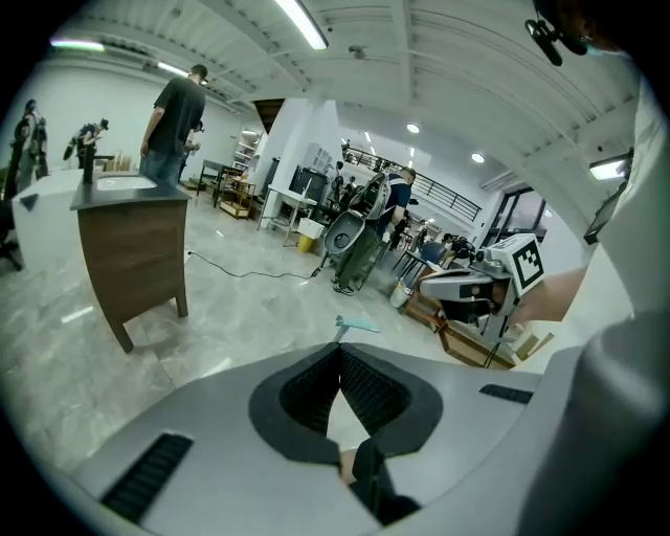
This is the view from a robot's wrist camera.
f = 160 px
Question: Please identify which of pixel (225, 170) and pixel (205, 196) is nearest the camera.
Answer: Pixel (225, 170).

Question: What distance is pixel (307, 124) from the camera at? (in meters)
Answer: Roughly 2.15m.

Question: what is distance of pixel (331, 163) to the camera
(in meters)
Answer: Roughly 4.58m.

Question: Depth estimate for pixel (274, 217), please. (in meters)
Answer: Roughly 2.72m.

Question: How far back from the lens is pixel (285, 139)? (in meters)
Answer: Roughly 2.65m.

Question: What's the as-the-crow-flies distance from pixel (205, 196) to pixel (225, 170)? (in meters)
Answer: Roughly 1.15m.

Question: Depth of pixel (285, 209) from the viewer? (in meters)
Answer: Roughly 2.97m.

